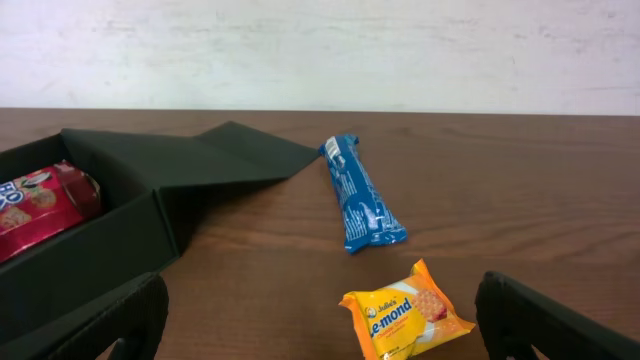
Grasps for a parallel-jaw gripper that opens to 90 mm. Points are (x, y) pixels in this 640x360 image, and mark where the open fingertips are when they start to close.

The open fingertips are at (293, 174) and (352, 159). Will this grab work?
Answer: No

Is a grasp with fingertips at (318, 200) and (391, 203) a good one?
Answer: Yes

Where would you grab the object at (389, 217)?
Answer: [[317, 204], [379, 183]]

